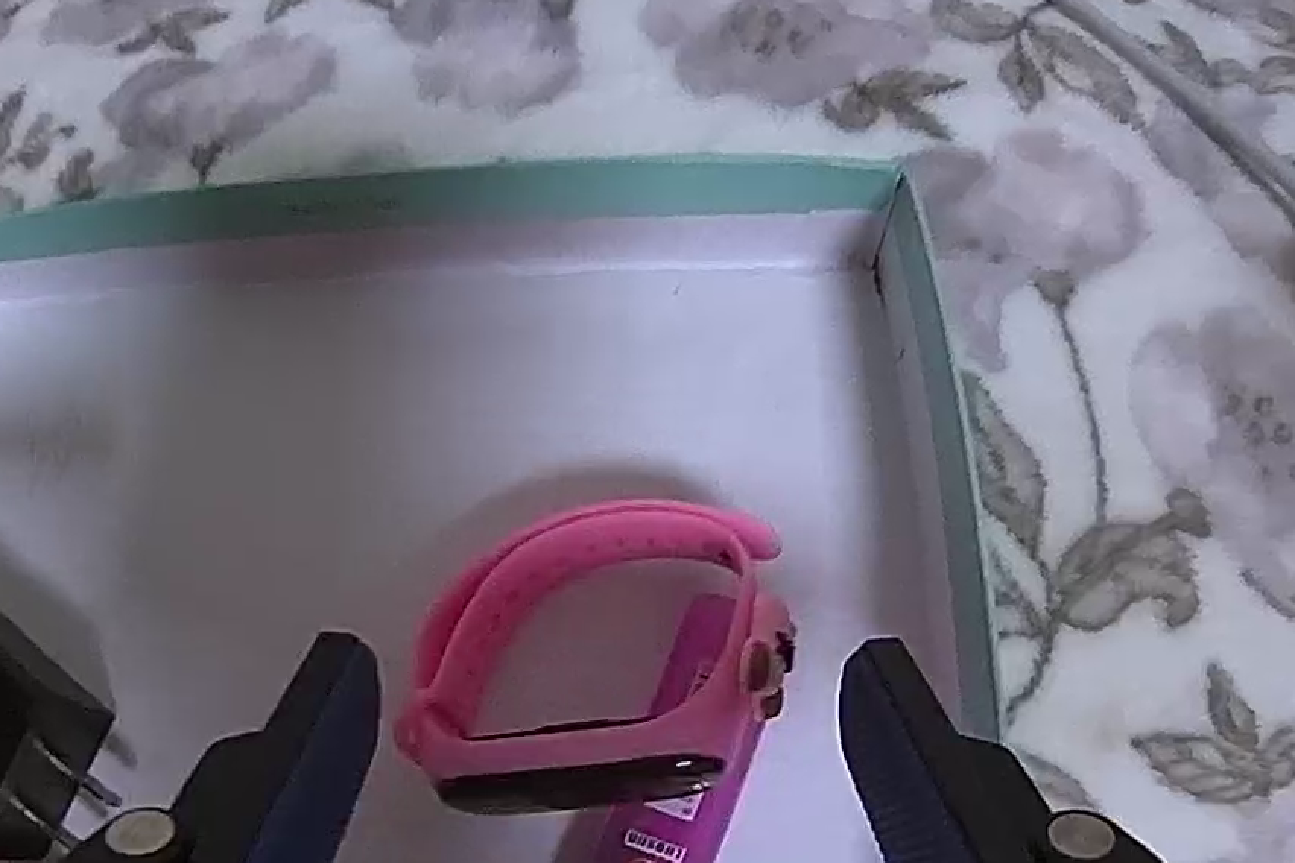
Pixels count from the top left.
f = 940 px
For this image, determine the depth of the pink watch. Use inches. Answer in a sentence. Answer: The pink watch sits about 5 inches away.
